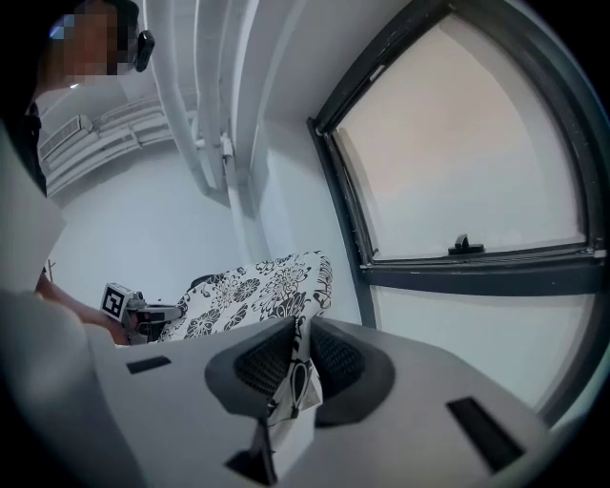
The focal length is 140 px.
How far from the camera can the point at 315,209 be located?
24.96 inches

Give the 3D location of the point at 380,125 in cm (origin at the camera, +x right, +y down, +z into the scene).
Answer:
(25.0, -39.6, 36.1)

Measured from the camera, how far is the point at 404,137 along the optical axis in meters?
0.32

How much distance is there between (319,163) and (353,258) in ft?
1.60

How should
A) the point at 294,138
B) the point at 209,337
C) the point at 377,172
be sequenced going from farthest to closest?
the point at 294,138
the point at 377,172
the point at 209,337

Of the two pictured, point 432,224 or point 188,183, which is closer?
point 432,224

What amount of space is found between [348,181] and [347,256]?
360 millimetres

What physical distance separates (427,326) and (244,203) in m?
1.40

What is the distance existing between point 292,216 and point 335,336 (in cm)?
55.2

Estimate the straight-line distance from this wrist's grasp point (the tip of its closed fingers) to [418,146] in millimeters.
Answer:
518

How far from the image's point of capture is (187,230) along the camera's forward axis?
1161 mm

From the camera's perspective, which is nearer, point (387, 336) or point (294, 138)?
point (387, 336)

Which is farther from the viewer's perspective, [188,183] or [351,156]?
[188,183]

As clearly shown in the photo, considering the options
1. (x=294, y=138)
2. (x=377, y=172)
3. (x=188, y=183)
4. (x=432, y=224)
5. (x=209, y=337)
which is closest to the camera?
(x=209, y=337)

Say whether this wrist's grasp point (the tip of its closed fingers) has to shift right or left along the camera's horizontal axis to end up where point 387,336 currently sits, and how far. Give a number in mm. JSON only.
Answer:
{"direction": "right", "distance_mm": 53}

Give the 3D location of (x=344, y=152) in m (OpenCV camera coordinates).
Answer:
(0.168, -0.396, 0.539)

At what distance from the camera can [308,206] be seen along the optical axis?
620mm

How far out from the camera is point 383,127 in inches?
14.07

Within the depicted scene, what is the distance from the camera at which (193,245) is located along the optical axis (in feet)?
3.89

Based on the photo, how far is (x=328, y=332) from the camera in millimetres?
81

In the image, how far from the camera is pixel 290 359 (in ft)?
0.31

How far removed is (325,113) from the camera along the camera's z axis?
0.49m

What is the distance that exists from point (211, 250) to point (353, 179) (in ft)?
4.44

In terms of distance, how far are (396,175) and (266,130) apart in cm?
55.6

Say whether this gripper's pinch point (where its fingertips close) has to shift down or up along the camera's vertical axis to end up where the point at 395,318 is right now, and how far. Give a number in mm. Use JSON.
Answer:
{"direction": "down", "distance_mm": 260}

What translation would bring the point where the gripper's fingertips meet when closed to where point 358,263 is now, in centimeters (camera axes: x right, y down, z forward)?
(27.0, 3.7, 57.0)

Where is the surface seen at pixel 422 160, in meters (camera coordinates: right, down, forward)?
(0.344, -0.247, 0.315)
